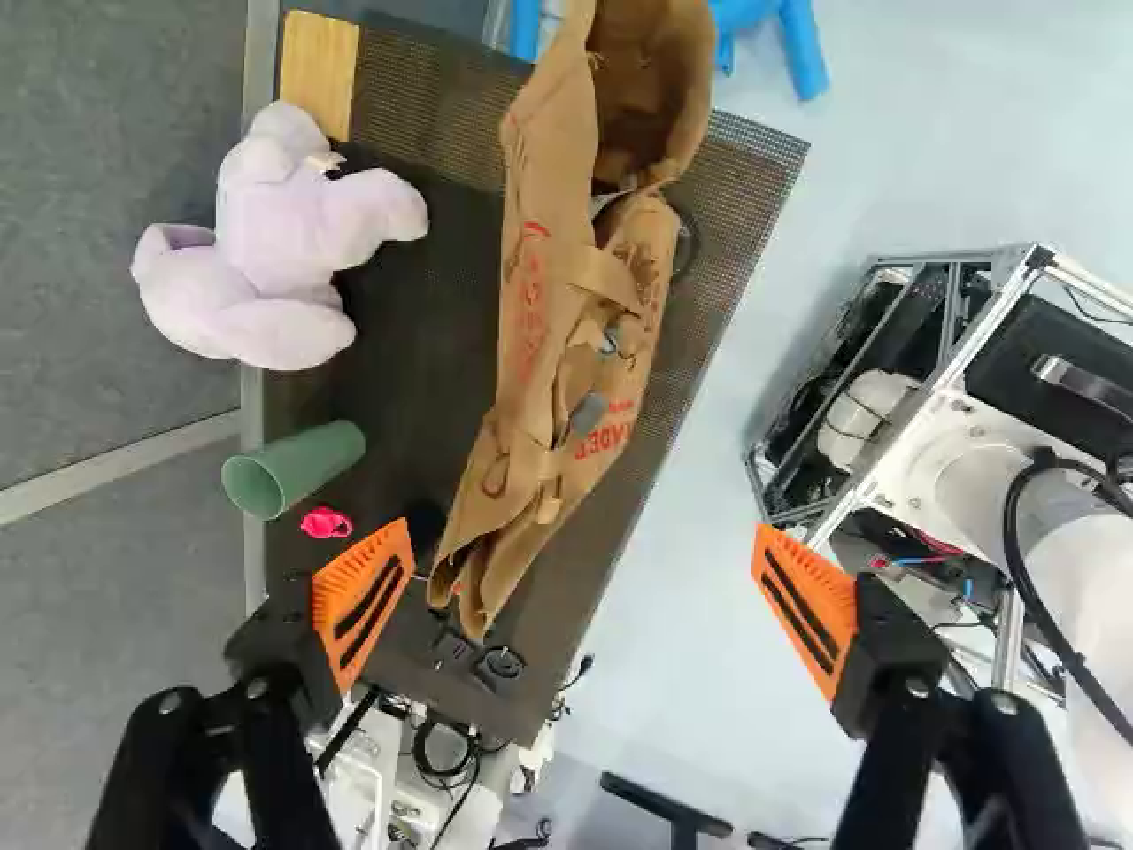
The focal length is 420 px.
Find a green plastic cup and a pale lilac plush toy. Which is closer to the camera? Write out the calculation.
Green plastic cup: pixel (292, 470), depth: about 52.4 cm
Pale lilac plush toy: pixel (284, 239), depth: about 43.0 cm
Compare the depths: 43.0 < 52.4
Closer to the camera: pale lilac plush toy
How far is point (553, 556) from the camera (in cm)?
66.4
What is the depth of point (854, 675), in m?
0.113
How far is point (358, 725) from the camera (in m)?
0.908
